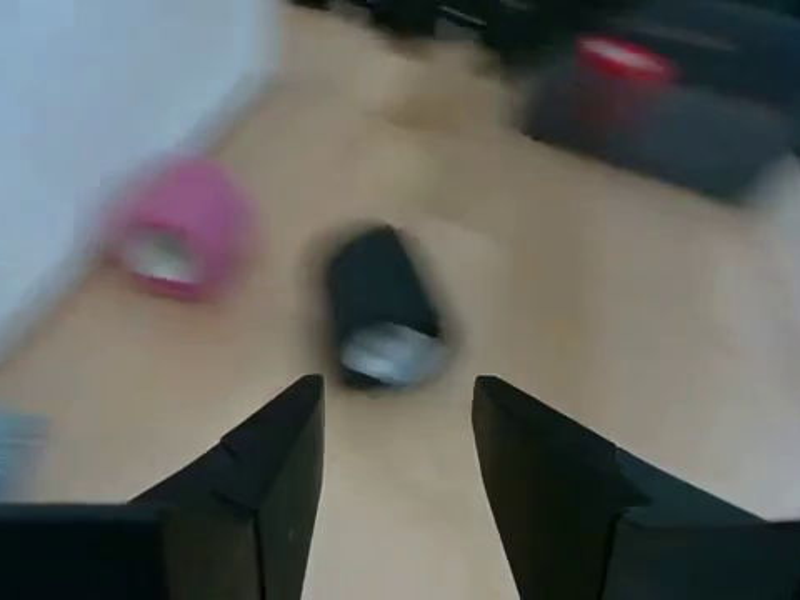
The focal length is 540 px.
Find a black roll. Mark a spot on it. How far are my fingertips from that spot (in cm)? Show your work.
Where the fingertips would meet: pixel (395, 400), depth: about 11.0 cm
Black roll: pixel (382, 309), depth: about 20.5 cm
Ahead = object depth - fingertip depth = 20.5 - 11.0 = 9.5 cm
Right of the fingertips: about 0.4 cm
Down from the fingertips: about -1.8 cm
Total distance = sqrt(ahead^2 + right^2 + down^2) = sqrt(9.5^2 + 0.4^2 + (-1.8)^2) = 9.7 cm
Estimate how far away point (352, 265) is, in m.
0.221
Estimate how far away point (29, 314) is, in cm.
25.2
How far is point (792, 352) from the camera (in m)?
0.281
